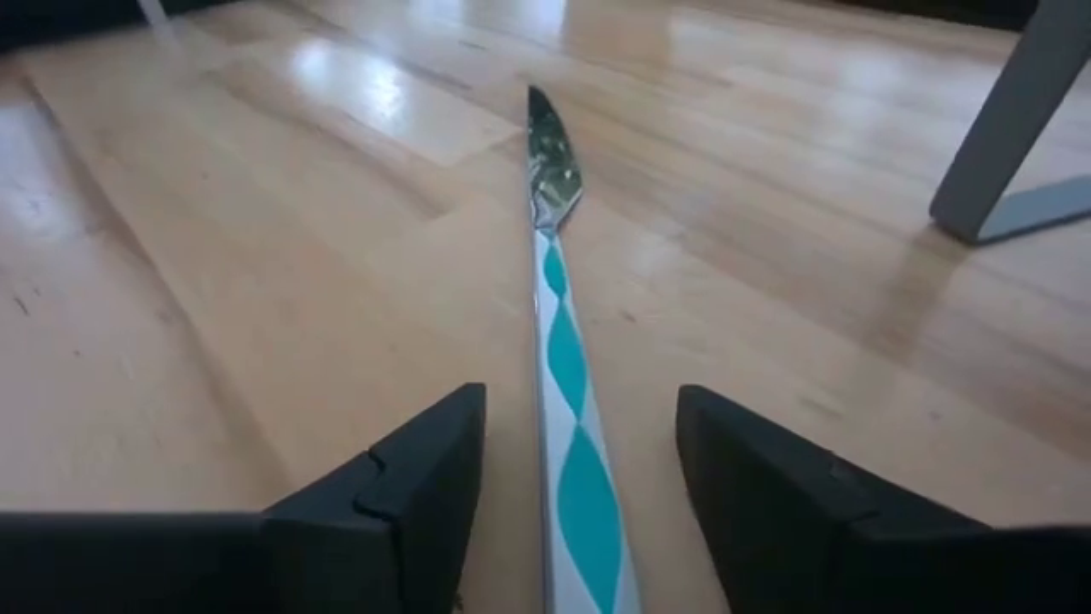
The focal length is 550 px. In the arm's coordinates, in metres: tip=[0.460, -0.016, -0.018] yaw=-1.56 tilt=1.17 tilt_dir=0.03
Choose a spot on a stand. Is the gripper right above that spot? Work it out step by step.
Stand: at (1023, 120)
Going straight down, the gripper lands at: (594, 404)
Gap right in the picture ≈ 0.102 m
Gap up in the picture ≈ 0.055 m
Picture right, in the arm's axes = (cos(yaw), sin(yaw)) = (cos(-1.56), sin(-1.56)) = (0.011, -1.000)
Picture up, in the arm's axes = (-sin(yaw), cos(yaw)) = (1.000, 0.011)
Move = gap right × picture right + gap up × picture up = 0.102 × (0.011, -1.000) + 0.055 × (1.000, 0.011) = (0.056, -0.101) m
Goal = tip + move = (0.460, -0.016) + (0.056, -0.101) = (0.516, -0.117) m
Length of the move = √(0.056² + (-0.101)²) = 0.115 m
Lined up (within 0.02 m)? 0.115 ≥ 0.02, so no
